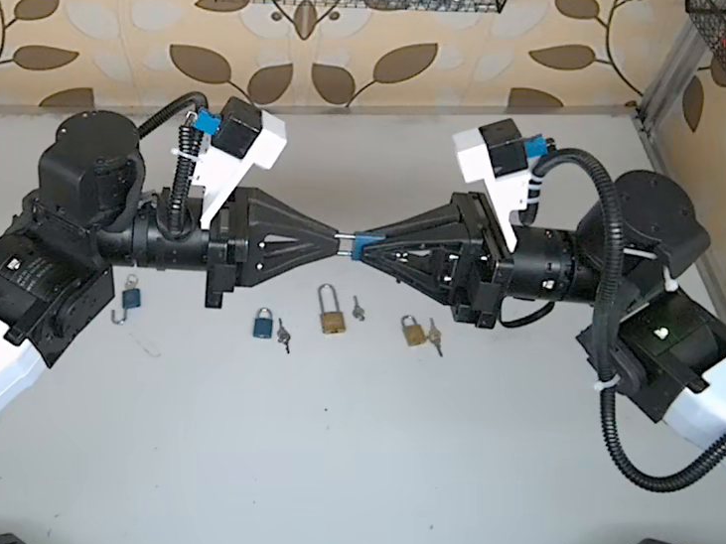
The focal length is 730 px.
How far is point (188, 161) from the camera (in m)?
0.52
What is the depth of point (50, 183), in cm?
49.2
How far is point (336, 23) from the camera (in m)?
1.13
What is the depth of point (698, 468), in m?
0.47
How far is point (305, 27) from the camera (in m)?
1.14
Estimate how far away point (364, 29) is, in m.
1.14
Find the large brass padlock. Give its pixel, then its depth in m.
(333, 321), 0.975 m
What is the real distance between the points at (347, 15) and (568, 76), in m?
0.39
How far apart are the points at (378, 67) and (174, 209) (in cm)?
77.0
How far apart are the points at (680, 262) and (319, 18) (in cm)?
74.2
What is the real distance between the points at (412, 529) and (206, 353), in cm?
32.5
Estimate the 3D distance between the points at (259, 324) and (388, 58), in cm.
49.0
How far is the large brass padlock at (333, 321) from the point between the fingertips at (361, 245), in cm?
42.2
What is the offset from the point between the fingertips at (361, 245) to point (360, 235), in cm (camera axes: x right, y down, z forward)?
-0.1, -0.8, -0.4
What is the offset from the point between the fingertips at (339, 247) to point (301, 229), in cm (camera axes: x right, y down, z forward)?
-3.1, -1.5, -1.8
